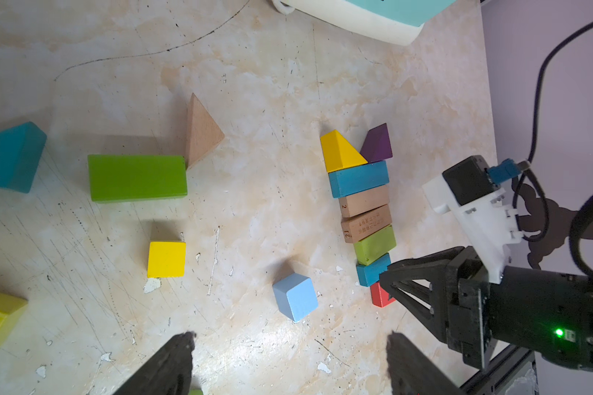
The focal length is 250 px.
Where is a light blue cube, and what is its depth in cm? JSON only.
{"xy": [294, 298], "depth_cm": 23.0}
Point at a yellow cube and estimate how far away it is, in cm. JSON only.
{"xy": [165, 259], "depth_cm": 18.3}
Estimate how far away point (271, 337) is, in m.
0.249
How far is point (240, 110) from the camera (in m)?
0.246
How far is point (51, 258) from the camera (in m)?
0.170
